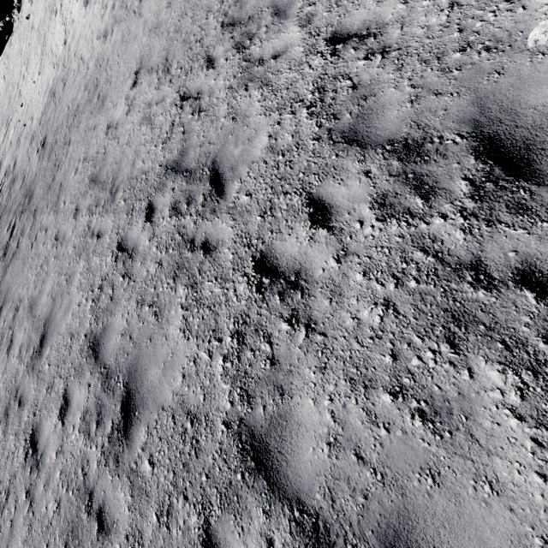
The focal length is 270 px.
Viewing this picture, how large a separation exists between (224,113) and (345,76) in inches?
105

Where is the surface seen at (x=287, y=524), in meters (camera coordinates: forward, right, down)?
(2.59, 0.13, 2.37)

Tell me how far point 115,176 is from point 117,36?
9392 mm

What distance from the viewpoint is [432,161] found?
10.1ft

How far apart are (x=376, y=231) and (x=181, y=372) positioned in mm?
3262

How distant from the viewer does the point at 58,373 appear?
18.7 ft

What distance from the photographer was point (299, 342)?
317 cm

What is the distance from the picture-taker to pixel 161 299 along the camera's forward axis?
15.7 ft

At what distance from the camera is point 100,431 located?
4.41 meters

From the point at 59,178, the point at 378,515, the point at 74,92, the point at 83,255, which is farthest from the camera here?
the point at 74,92

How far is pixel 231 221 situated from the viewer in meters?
4.52

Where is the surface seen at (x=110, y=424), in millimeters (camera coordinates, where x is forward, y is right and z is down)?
(4352, -2604, 2387)

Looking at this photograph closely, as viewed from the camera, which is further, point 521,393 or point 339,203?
point 339,203

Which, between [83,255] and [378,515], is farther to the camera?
[83,255]

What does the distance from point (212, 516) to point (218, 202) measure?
4.37 m

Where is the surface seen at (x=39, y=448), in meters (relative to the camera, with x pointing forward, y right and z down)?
(5.12, -4.37, 3.25)

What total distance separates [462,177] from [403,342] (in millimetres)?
1823

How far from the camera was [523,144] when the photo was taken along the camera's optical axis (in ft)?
8.72

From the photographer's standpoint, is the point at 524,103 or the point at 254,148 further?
the point at 254,148

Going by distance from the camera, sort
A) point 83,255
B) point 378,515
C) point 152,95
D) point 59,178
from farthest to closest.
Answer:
point 59,178 > point 152,95 > point 83,255 > point 378,515

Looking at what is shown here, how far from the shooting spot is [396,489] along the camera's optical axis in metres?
2.27

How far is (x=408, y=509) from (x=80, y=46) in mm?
23014

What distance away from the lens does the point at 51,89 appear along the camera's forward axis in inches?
643
